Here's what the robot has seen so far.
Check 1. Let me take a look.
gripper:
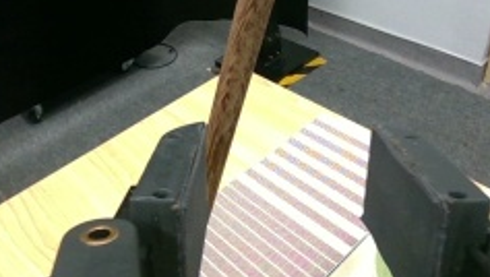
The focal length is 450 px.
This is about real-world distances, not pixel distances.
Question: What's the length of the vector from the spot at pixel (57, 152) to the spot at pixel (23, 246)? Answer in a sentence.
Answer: The spot at pixel (57, 152) and the spot at pixel (23, 246) sit about 1.07 m from each other.

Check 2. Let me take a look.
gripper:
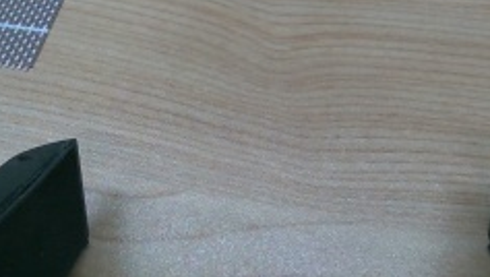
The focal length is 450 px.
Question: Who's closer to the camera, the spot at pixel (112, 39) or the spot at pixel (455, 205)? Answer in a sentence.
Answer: Of the spot at pixel (112, 39) and the spot at pixel (455, 205), nearest the camera position is the spot at pixel (455, 205).

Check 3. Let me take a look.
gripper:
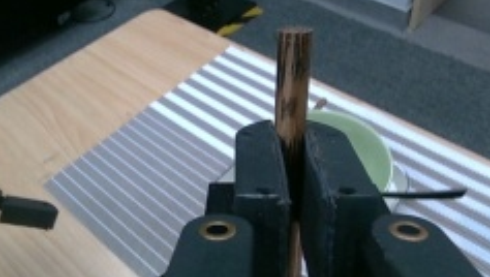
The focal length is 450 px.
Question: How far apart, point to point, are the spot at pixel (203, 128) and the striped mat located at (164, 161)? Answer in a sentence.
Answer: The spot at pixel (203, 128) and the striped mat located at (164, 161) are 0.06 m apart.

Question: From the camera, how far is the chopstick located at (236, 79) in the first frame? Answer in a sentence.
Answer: From where the picture was taken, the chopstick located at (236, 79) in the first frame is about 0.10 m away.

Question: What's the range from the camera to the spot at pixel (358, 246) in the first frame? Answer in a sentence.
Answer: The depth of the spot at pixel (358, 246) in the first frame is 0.41 m.

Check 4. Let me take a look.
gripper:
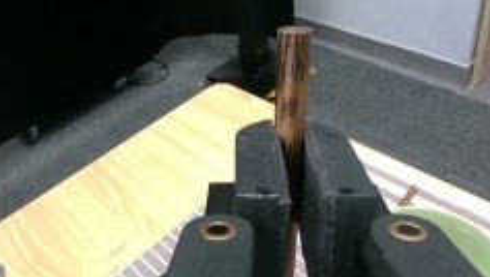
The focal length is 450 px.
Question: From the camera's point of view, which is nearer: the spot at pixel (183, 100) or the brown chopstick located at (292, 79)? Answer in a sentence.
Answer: Comparing the spot at pixel (183, 100) with the brown chopstick located at (292, 79), the nearer to the camera is the brown chopstick located at (292, 79).

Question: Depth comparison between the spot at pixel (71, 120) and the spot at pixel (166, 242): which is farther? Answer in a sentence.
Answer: In this photo, of the spot at pixel (71, 120) and the spot at pixel (166, 242), the more distant one is the spot at pixel (71, 120).

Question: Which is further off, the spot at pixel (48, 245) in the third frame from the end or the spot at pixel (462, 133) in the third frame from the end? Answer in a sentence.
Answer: From the camera's viewpoint, the farther of the spot at pixel (48, 245) in the third frame from the end and the spot at pixel (462, 133) in the third frame from the end is the spot at pixel (462, 133) in the third frame from the end.

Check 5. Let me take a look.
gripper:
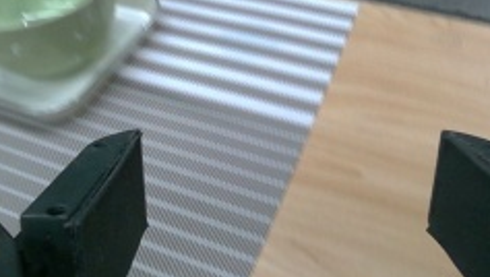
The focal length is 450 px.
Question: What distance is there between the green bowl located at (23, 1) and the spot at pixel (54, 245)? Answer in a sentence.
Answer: In the real scene, the green bowl located at (23, 1) and the spot at pixel (54, 245) are separated by 0.35 m, point to point.

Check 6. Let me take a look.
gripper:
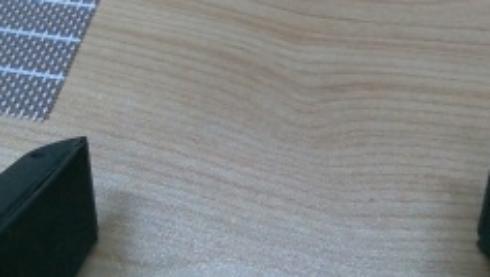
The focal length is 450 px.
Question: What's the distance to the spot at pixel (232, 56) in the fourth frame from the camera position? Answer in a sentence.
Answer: Seen from the camera, the spot at pixel (232, 56) in the fourth frame lies at a depth of 1.89 m.

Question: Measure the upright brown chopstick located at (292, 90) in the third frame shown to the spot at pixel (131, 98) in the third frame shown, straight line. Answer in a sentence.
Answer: The straight-line distance between the upright brown chopstick located at (292, 90) in the third frame shown and the spot at pixel (131, 98) in the third frame shown is 0.49 m.

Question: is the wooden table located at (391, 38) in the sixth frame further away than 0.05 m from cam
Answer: Yes

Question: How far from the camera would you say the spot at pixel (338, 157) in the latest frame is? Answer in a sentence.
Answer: The camera is separated from the spot at pixel (338, 157) in the latest frame by 0.11 m.

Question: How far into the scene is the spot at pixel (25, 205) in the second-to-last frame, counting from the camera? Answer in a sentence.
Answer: Relative to the camera, the spot at pixel (25, 205) in the second-to-last frame sits at a depth of 0.27 m.

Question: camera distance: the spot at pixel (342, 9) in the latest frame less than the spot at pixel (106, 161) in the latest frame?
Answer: No

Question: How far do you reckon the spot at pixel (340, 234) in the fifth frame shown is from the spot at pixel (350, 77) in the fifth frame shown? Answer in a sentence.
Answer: The vector from the spot at pixel (340, 234) in the fifth frame shown to the spot at pixel (350, 77) in the fifth frame shown has a length of 0.13 m.

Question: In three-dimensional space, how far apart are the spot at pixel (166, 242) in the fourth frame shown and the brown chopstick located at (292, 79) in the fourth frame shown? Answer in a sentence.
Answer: The distance separating the spot at pixel (166, 242) in the fourth frame shown and the brown chopstick located at (292, 79) in the fourth frame shown is roughly 0.41 m.

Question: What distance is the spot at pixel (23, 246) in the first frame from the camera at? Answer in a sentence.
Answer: The depth of the spot at pixel (23, 246) in the first frame is 0.46 m.

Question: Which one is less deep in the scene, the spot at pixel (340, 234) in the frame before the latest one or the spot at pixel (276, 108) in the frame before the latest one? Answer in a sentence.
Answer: Between the spot at pixel (276, 108) in the frame before the latest one and the spot at pixel (340, 234) in the frame before the latest one, the nearer to the camera turns out to be the spot at pixel (340, 234) in the frame before the latest one.

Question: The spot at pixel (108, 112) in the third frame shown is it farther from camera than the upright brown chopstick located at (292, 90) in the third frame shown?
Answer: Yes

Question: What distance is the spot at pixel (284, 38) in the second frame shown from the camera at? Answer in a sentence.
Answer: The camera sees the spot at pixel (284, 38) in the second frame shown at a depth of 0.12 m.

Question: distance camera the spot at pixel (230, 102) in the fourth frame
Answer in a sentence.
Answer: Measured from the camera, the spot at pixel (230, 102) in the fourth frame is 0.65 m away.

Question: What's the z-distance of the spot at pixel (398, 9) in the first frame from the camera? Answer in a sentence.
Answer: The spot at pixel (398, 9) in the first frame has a depth from the camera of 1.63 m.

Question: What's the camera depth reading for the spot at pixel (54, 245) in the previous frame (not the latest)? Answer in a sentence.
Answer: Measured from the camera, the spot at pixel (54, 245) in the previous frame (not the latest) is 0.07 m away.

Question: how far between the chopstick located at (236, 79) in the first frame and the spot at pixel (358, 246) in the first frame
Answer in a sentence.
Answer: distance from the chopstick located at (236, 79) in the first frame to the spot at pixel (358, 246) in the first frame is roughly 0.34 m

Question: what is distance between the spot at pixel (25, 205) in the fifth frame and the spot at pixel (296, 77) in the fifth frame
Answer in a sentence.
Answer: A string stretched from the spot at pixel (25, 205) in the fifth frame to the spot at pixel (296, 77) in the fifth frame would measure 0.20 m.

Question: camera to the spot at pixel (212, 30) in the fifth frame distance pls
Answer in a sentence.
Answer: The depth at the spot at pixel (212, 30) in the fifth frame is 0.37 m.

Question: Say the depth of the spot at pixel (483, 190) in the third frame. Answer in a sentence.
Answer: The camera sees the spot at pixel (483, 190) in the third frame at a depth of 0.43 m.

